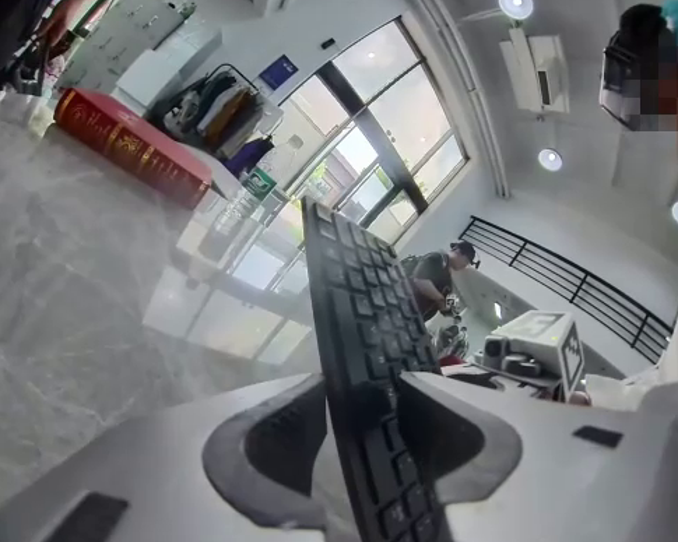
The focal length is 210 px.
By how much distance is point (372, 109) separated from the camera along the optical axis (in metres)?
3.12

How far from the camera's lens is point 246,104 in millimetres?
1987

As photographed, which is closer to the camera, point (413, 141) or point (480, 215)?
point (413, 141)

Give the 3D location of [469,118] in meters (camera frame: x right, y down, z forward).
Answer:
(2.752, -3.355, 3.462)

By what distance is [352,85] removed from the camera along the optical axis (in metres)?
2.80

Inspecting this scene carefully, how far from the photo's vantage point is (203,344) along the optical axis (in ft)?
0.46

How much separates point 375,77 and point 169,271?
433.5 centimetres

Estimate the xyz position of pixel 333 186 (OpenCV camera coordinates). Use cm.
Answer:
(-11.3, -149.3, 357.7)

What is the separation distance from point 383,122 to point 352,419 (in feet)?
14.15

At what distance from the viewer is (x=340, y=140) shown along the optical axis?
3217 mm

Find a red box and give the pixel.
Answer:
[133,145]

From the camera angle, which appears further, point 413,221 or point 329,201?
point 413,221

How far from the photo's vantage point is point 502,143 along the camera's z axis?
3670mm

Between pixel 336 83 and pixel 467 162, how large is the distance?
142.79 inches

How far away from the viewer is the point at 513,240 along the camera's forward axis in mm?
3950

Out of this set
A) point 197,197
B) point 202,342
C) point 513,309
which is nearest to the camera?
point 202,342

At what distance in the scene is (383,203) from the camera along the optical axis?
4.06m

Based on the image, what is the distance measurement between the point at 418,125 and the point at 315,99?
2.15m
